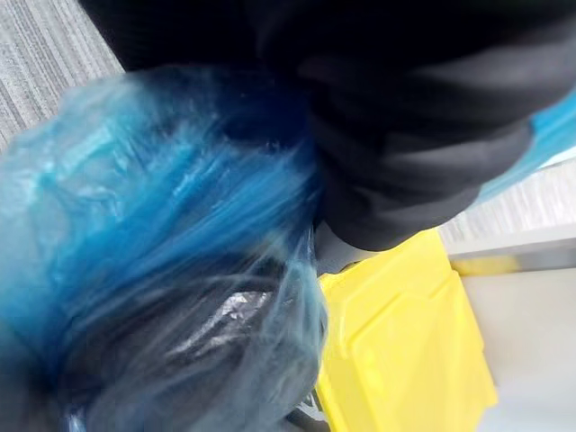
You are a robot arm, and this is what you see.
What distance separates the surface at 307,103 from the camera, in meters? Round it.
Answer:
0.07
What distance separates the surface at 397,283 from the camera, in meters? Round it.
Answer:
0.34
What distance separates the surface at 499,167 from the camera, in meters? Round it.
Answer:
0.06
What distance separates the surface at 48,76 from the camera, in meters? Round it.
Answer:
0.50
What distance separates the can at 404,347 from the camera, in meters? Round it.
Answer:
0.32
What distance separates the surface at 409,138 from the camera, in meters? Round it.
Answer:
0.06
